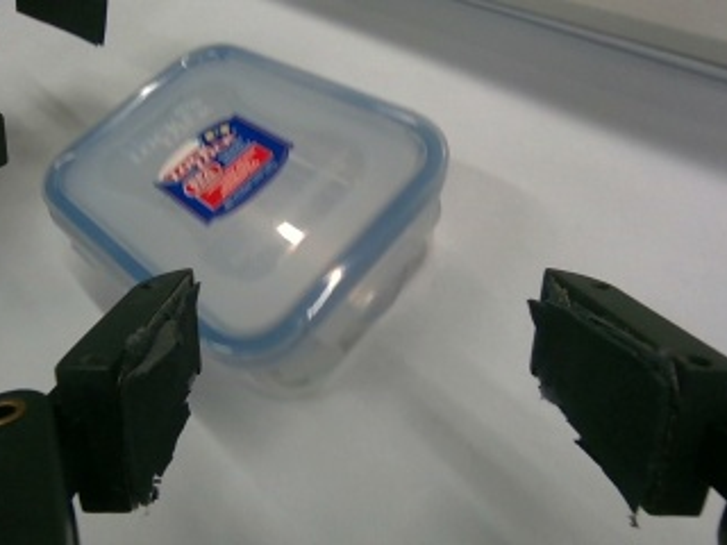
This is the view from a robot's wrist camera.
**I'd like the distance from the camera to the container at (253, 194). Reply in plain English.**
Along the camera's viewing axis, the container at (253, 194) is 5.6 inches out.

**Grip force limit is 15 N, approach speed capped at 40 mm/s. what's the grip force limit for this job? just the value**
15 N

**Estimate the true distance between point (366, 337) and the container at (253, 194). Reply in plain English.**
The segment joining point (366, 337) and the container at (253, 194) has a length of 2.5 inches.

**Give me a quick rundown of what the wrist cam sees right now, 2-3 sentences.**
A clear plastic food container with a blue-edged lid and a blue, red and white label sits on a white surface, left of centre. Two dark gripper fingers with worn, ragged pads come in from the left and right edges. The gripper is open and isn't holding anything.

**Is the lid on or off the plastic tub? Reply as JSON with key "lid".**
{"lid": "on"}

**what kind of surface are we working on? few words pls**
A plain white, flat surface

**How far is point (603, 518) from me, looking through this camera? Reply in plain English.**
In this image, the depth of point (603, 518) is roughly 5.2 inches.

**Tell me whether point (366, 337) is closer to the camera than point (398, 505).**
no

